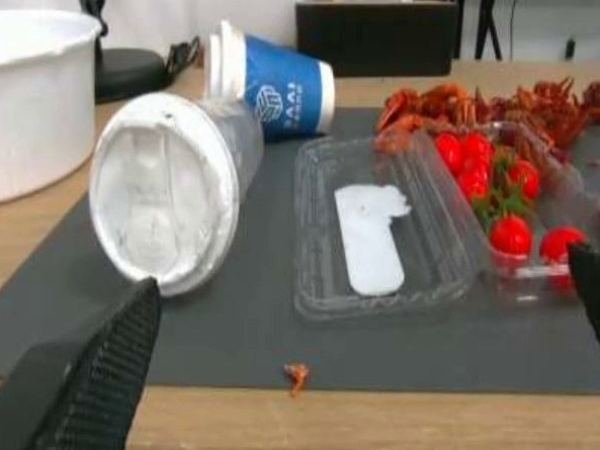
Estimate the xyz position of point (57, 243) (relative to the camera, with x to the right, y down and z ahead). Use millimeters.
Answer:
(-174, 10, 360)

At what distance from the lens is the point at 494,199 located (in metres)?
0.347

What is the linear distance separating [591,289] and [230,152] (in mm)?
241

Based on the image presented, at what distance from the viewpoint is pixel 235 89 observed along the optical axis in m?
0.460

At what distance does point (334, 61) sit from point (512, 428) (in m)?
0.544

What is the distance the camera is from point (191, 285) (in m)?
0.294

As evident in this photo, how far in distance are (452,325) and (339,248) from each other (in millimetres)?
91

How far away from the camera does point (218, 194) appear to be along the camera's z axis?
281mm

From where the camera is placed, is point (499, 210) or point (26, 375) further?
point (499, 210)

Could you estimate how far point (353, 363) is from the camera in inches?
10.13

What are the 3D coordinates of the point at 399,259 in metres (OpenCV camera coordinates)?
(0.066, 0.017, 0.325)

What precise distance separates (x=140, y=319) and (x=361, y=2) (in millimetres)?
671

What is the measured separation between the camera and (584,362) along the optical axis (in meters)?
0.252

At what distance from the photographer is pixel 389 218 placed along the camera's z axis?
36.2 centimetres

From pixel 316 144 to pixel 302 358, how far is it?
220mm

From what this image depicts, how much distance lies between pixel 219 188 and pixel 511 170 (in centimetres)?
22.7

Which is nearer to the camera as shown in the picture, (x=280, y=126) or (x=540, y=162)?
(x=540, y=162)

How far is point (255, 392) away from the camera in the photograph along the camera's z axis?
24.4 centimetres

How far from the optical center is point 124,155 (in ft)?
0.915

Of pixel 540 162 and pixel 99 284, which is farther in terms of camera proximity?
pixel 540 162

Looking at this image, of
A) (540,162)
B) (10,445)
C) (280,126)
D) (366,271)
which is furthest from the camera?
(280,126)

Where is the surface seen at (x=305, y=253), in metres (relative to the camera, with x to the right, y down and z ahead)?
(0.004, 0.014, 0.329)

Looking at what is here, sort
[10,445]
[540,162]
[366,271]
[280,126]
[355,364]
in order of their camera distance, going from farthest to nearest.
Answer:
[280,126]
[540,162]
[366,271]
[355,364]
[10,445]
